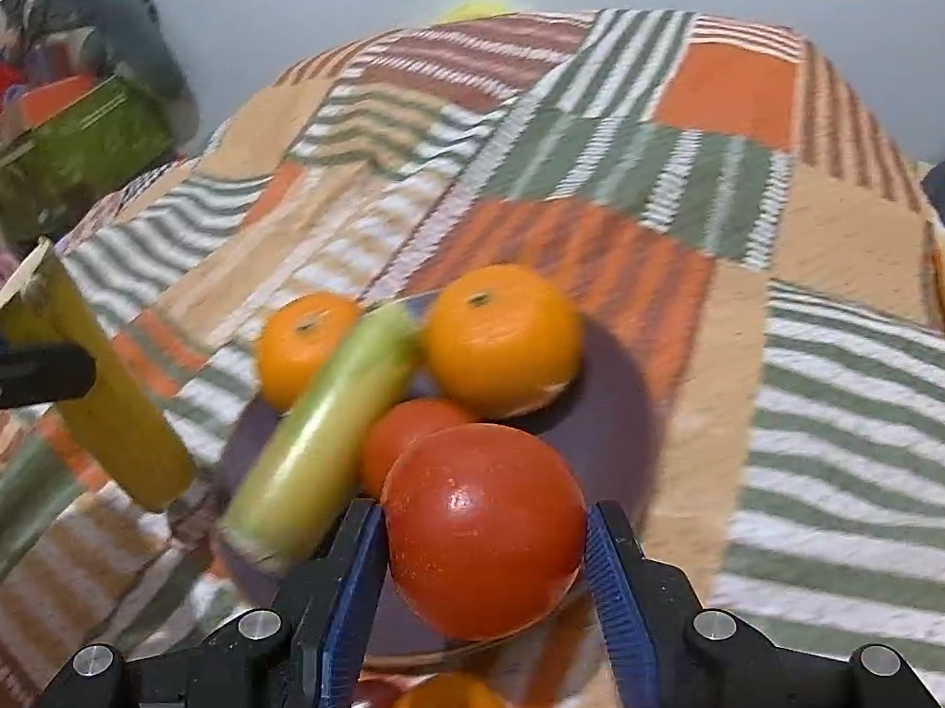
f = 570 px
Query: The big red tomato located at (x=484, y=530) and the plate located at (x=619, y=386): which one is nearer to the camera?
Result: big red tomato
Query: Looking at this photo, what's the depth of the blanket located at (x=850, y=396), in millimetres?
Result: 223
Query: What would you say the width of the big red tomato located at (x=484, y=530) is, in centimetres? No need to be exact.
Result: 4
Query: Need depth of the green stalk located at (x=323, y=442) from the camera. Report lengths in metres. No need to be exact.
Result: 0.20
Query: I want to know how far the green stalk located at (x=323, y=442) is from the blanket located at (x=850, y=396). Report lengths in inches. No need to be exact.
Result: 9
